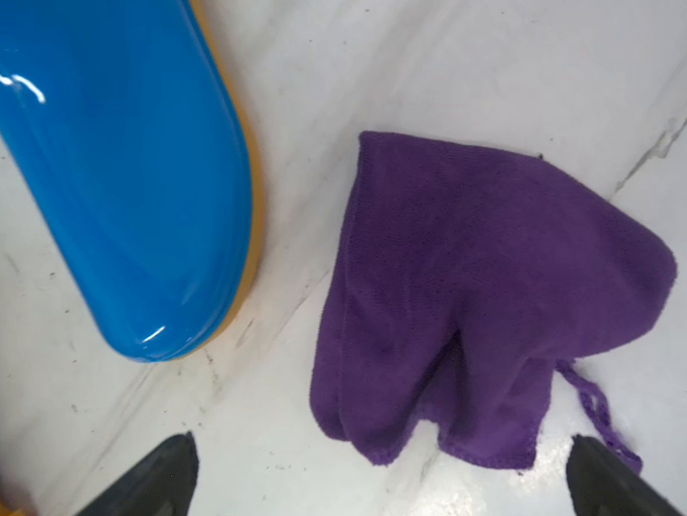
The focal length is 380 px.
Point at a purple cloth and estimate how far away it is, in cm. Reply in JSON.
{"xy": [498, 276], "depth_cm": 14.5}
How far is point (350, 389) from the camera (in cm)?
15.5
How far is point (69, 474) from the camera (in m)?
0.205
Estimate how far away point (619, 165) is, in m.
0.174
